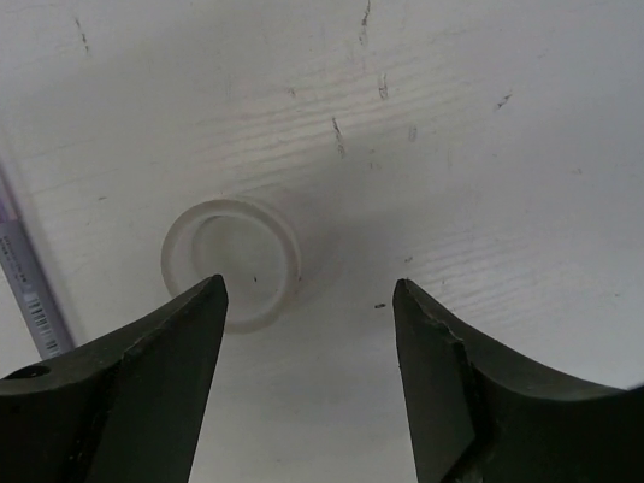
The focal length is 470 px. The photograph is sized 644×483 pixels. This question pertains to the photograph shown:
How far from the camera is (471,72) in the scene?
0.174 m

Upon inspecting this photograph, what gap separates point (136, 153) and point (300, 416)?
0.415 feet

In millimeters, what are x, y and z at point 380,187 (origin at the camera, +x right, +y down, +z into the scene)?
(23, -21, 183)

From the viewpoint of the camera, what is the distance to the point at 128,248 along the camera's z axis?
0.624ft

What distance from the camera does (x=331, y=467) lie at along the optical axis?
0.671ft

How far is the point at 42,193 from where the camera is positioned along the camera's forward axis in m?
0.188

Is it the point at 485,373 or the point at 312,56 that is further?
the point at 312,56

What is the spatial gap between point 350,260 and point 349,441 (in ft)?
0.260

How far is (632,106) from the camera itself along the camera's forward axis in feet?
0.572

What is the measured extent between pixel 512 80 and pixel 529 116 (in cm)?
1.5

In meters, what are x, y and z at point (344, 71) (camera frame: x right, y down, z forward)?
(0.009, -0.064, 0.176)

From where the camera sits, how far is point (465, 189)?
0.182 m

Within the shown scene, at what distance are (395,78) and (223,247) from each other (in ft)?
0.305

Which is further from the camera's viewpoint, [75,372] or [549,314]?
[549,314]

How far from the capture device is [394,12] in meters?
0.172

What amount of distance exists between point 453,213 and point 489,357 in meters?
0.105

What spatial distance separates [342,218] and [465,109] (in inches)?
2.46

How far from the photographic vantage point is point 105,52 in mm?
177

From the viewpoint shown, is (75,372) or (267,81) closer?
(75,372)

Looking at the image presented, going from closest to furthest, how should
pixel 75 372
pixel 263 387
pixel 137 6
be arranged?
pixel 75 372
pixel 137 6
pixel 263 387

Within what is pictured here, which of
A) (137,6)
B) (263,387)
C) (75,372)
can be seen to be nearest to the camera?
(75,372)

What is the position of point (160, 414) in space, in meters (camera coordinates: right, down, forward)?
(-0.032, 0.034, 0.093)

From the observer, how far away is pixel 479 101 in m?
0.176
